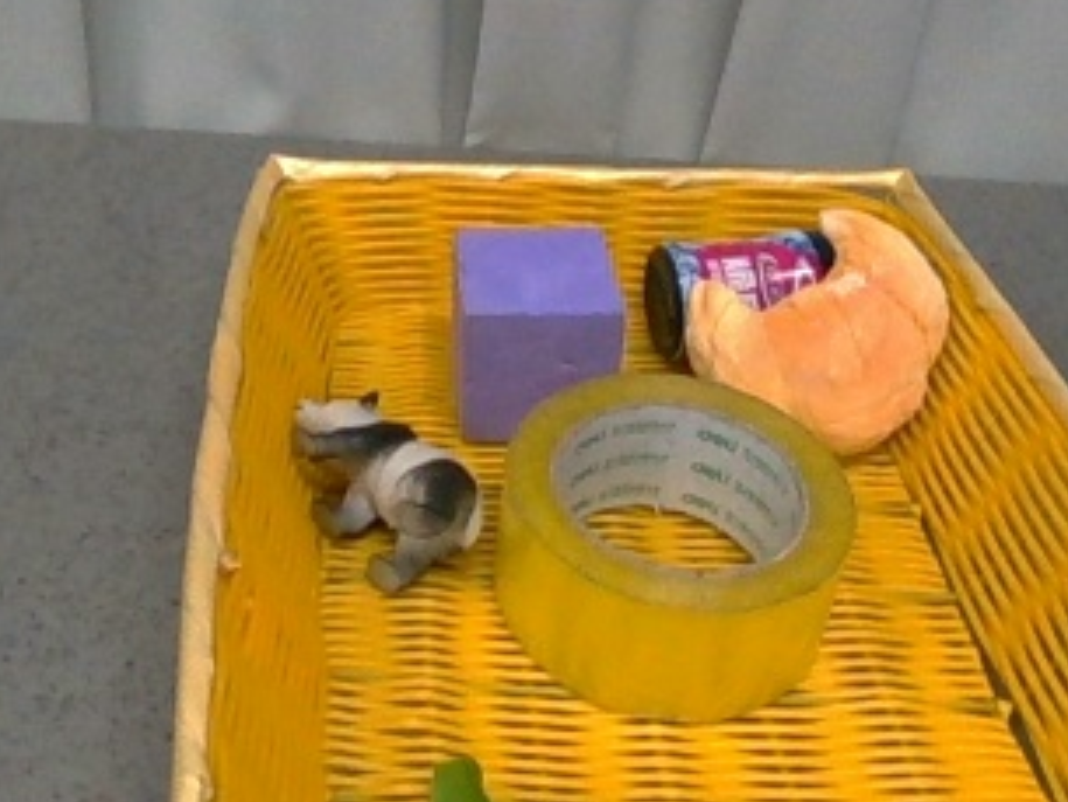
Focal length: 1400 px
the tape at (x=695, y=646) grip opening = 4 in.
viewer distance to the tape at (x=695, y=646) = 16 in.
